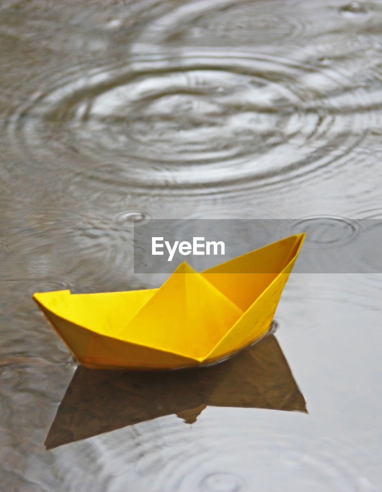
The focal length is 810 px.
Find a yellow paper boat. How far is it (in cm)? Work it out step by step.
Location: (176, 313)
Endpoints: (64, 340), (282, 287)
Apparent size = √((282 - 64)² + (340 - 287)²) = 224 px
Actual size ≈ 15.5 cm
Depth = focal length · actual size / apparent size = 810 · 15.5 / 224 = 56.0 cm
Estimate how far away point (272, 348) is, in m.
0.586
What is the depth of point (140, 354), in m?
0.535
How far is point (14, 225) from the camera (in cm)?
74.4
